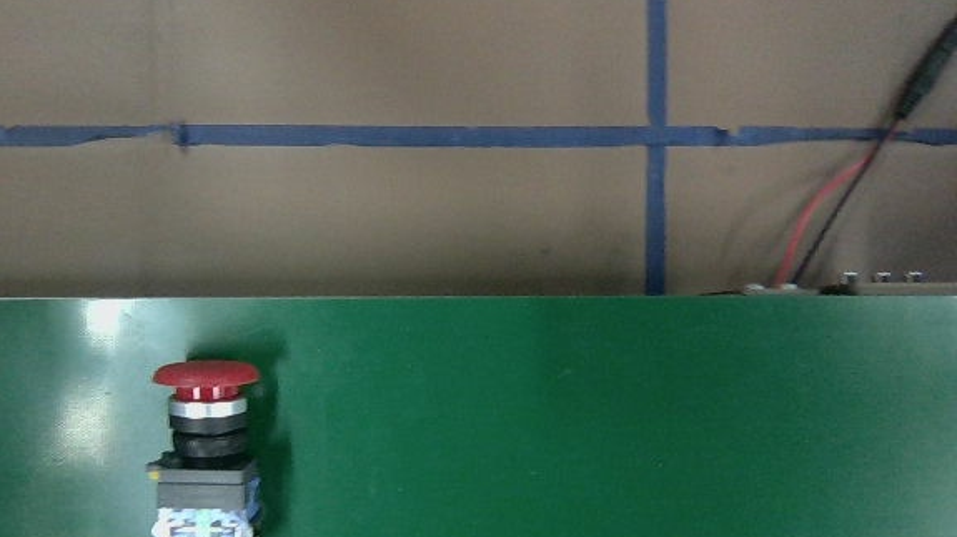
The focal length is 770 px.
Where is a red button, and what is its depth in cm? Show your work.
Location: (203, 379)
Edges: (153, 381), (257, 381)
Size in the image = 257 - 153 = 104 px
Physical size ~ 3.8 cm
Depth = focal length * physical size / size in the image = 770 * 3.8 / 104 = 28.1 cm
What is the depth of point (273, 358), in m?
0.316
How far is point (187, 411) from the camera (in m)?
0.292
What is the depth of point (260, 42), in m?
0.377
